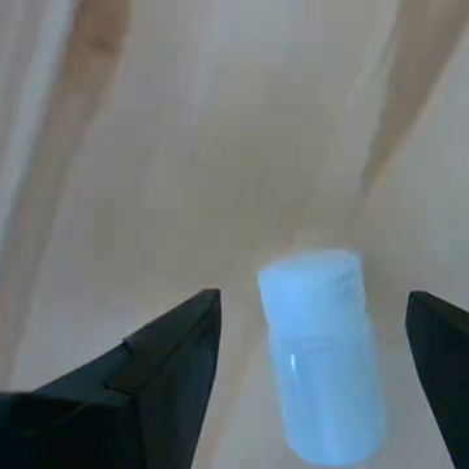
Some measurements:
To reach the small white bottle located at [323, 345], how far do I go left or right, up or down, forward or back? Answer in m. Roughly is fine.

0.00 m to the right; 0.02 m down; 0.02 m forward.

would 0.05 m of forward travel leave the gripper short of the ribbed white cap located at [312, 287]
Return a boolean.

False

